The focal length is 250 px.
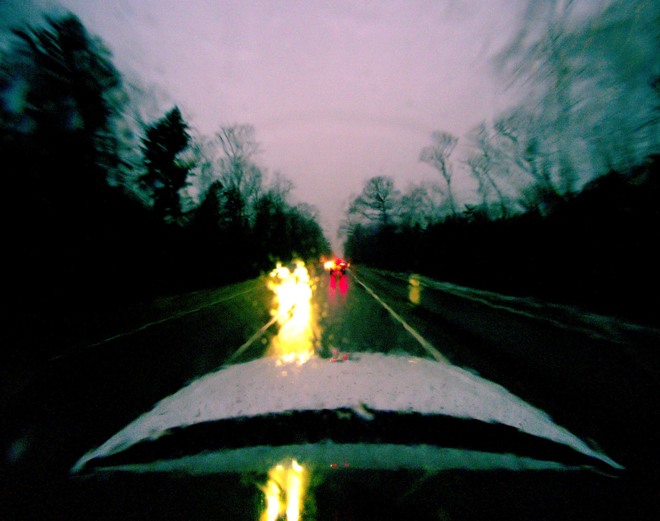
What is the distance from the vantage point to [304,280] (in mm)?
21575

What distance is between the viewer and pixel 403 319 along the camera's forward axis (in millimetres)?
6370

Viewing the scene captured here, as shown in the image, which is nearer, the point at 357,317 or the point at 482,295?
the point at 357,317

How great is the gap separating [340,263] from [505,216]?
111 ft

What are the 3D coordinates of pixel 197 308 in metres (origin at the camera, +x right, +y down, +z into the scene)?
(-4.94, 1.76, 8.88)

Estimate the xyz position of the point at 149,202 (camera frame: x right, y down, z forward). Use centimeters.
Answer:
(-1103, -329, 1467)

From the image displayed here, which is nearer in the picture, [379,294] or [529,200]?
[379,294]

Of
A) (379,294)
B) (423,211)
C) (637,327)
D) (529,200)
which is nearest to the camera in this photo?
(637,327)

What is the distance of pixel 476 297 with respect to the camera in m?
10.5

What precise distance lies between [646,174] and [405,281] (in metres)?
7.46

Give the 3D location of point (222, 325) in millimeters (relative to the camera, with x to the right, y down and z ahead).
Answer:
(-2748, 1620, 6068)

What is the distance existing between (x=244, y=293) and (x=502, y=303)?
12.0m

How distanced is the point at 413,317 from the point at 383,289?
5.97 meters

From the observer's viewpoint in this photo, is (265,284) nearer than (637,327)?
No

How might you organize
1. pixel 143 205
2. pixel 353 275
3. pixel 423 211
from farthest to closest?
1. pixel 353 275
2. pixel 423 211
3. pixel 143 205

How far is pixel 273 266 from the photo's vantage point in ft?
158

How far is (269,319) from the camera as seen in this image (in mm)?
6459

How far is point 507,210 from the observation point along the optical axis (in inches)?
1670

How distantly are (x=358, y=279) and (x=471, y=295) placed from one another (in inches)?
388

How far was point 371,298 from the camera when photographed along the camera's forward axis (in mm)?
9917

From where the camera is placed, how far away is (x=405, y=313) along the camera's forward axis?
743cm

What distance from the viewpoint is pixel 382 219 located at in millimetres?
72838

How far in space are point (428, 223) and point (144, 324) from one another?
24.8 metres
